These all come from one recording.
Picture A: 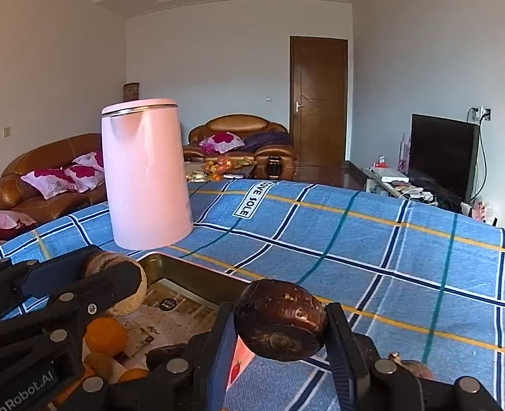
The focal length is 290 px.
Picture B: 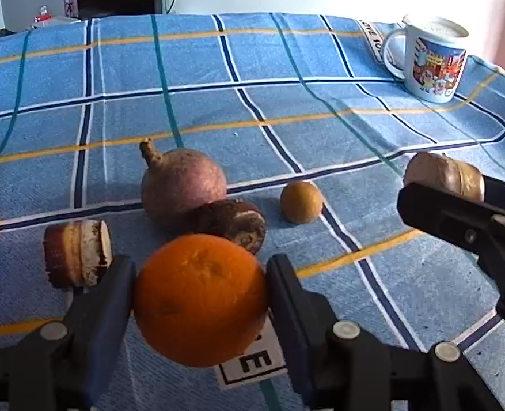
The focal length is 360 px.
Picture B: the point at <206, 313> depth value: 4 inches.
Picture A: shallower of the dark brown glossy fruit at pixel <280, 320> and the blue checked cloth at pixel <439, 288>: The dark brown glossy fruit.
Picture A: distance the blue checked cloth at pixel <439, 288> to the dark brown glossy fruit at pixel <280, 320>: 11 inches.
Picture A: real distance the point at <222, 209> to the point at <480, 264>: 16 inches.
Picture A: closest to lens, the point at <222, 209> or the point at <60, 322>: The point at <60, 322>.
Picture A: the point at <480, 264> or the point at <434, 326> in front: The point at <434, 326>.
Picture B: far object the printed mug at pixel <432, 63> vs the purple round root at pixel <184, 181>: The printed mug.
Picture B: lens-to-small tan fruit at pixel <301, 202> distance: 8 inches.
